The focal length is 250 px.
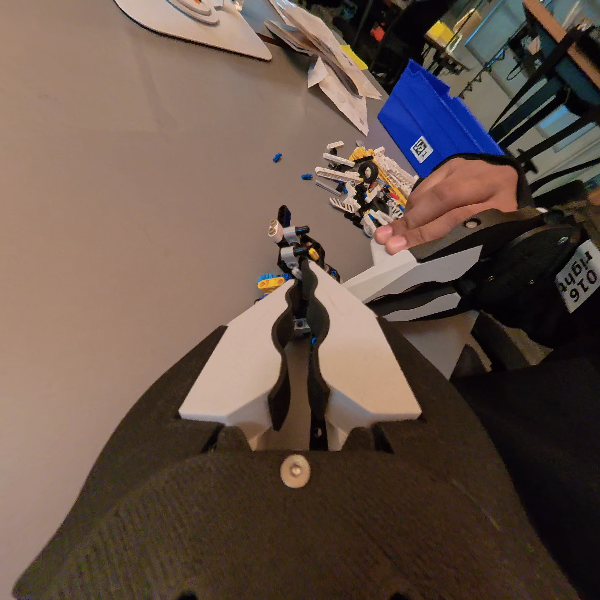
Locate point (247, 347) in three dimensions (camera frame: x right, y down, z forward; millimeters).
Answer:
(-17, 16, 84)

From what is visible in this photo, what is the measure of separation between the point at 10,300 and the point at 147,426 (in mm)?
137

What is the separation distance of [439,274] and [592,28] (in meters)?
1.746

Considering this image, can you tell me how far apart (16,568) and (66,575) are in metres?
0.115

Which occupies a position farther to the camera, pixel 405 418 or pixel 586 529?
pixel 586 529

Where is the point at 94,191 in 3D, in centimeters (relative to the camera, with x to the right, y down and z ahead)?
(-14.5, -7.6, 17.7)

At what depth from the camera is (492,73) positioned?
4650 mm

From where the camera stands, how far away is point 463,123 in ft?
1.978

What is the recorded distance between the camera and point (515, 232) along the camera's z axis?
0.151 m

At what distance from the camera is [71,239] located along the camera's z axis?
0.516 ft

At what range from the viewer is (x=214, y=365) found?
78mm

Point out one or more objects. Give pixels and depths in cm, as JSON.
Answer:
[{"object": "grey worktop", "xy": [130, 162], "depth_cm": 20.1}]

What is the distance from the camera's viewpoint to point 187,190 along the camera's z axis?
21.8cm

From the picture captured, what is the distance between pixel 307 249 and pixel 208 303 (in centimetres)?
8.5

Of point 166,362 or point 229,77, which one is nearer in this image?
point 166,362

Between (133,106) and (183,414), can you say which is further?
(133,106)

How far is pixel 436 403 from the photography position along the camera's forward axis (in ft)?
0.221

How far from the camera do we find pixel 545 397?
252 mm
